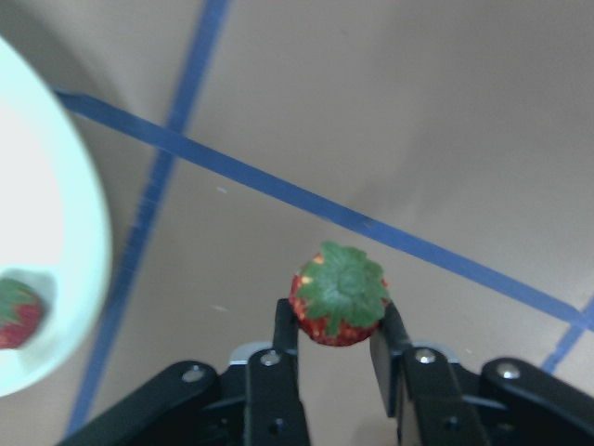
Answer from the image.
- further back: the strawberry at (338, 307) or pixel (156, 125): Pixel (156, 125).
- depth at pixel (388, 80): 19.0 centimetres.
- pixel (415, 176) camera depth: 20.6 centimetres.
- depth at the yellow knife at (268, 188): Not in frame.
